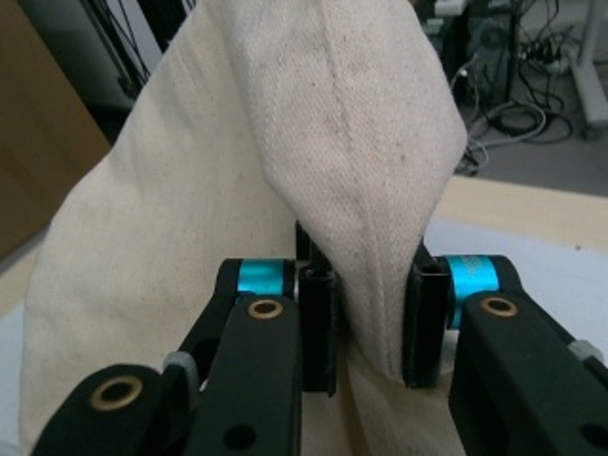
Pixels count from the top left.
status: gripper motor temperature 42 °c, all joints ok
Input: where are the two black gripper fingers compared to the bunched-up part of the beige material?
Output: the fingers are on either side of it, pinching it between them.
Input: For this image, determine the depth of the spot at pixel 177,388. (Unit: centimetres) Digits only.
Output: 6
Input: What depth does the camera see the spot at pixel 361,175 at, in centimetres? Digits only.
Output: 7
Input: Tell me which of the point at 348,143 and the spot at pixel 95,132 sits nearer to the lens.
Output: point at 348,143
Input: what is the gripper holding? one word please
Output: fabric
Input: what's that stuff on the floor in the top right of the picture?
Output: a tangle of cables
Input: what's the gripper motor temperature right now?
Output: the gripper motor is at 42 °c.
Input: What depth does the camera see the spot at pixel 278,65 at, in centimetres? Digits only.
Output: 8
